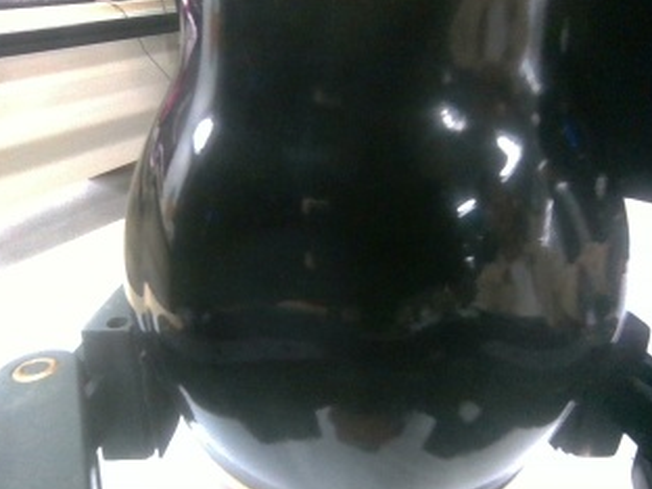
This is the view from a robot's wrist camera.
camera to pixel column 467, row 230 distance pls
0.051 m
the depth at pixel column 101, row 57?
1.331 m
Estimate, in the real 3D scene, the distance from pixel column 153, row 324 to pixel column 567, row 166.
0.059 m
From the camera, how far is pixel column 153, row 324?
0.067 m
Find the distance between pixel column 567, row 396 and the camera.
0.066 m
